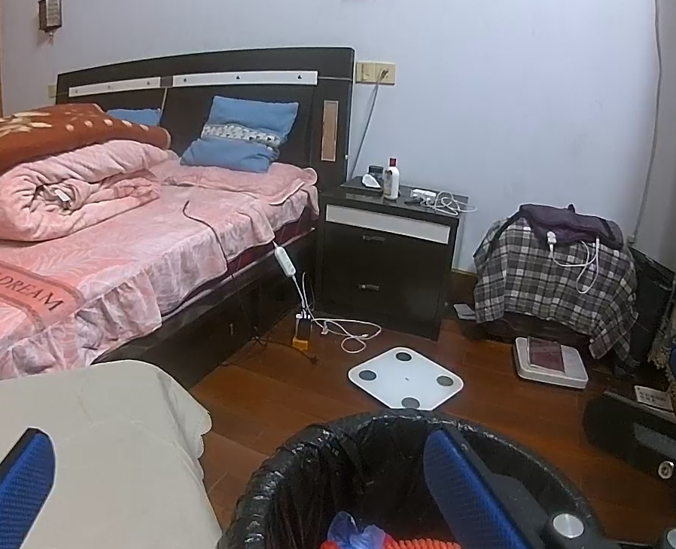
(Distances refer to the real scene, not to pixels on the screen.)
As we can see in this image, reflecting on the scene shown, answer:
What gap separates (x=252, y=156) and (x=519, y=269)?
3.601 feet

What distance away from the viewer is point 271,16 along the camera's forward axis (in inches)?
72.68

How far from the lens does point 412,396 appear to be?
4.369 ft

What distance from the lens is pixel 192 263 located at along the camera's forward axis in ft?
3.988

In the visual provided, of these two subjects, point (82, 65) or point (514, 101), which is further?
point (82, 65)

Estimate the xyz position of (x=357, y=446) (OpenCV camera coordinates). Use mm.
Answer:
(24, 169, 439)

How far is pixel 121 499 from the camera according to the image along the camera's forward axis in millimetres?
348

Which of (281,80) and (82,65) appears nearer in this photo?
(281,80)

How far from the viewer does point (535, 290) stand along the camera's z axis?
1558 mm

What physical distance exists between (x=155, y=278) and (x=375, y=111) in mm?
1202

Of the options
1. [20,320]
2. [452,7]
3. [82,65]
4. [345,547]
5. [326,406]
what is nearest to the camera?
[345,547]

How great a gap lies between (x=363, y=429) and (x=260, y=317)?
3.830 ft

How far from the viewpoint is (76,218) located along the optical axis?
115.4cm

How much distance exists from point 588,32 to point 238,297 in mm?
1692

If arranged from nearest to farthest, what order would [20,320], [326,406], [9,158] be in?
[20,320] < [9,158] < [326,406]

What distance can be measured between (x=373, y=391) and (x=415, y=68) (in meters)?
1.260

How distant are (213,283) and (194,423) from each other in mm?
823

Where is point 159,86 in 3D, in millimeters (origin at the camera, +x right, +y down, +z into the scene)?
(-875, -987, 2107)

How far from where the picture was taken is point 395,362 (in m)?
1.495

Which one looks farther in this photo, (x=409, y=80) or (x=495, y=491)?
(x=409, y=80)

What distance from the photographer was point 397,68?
5.785ft

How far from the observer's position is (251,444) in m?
1.107

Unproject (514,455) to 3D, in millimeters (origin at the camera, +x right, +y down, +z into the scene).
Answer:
(196, 185, 442)
